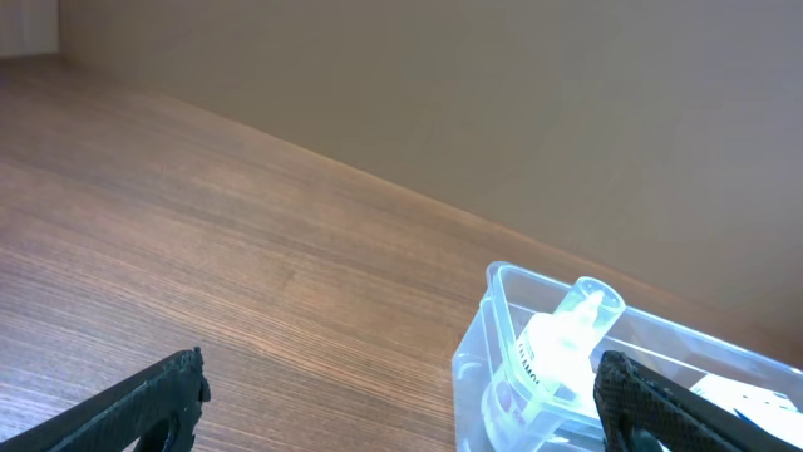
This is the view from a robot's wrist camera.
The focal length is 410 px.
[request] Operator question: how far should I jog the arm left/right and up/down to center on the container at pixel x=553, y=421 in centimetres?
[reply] 8.0 centimeters to the right; 11.4 centimeters down
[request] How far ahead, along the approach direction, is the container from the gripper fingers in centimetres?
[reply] 7.6 centimeters
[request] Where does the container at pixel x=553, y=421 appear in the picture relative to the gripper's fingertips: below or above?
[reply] below
